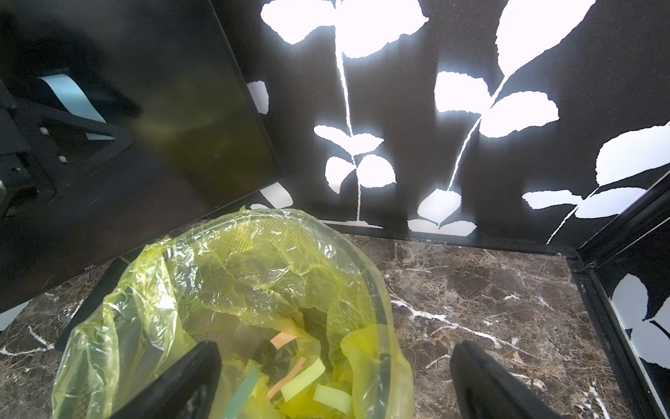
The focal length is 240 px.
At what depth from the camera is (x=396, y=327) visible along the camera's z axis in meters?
0.423

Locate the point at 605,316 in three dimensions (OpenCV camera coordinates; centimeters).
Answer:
(47.6, 17.6, 42.8)

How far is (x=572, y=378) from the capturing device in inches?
14.03

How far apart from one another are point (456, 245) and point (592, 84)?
0.306 m

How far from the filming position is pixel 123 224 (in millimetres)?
320

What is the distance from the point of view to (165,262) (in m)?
0.227

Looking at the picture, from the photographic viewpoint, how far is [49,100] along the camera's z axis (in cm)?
22.2

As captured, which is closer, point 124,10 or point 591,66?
point 124,10

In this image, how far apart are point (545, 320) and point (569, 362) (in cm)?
5.8

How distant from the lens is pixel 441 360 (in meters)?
0.386

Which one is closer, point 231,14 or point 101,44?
point 101,44

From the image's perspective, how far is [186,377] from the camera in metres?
0.075

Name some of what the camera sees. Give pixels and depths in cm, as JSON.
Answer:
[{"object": "sticky note", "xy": [70, 93], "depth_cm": 22.5}, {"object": "yellow bag", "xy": [252, 283], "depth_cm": 30.9}]

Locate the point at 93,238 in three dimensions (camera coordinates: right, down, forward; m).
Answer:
(-0.319, 0.036, 0.314)

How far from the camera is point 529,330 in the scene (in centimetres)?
40.0

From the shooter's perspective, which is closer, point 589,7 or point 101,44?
point 101,44

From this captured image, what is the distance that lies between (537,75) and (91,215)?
1.898 ft

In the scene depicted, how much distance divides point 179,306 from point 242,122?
20.9cm
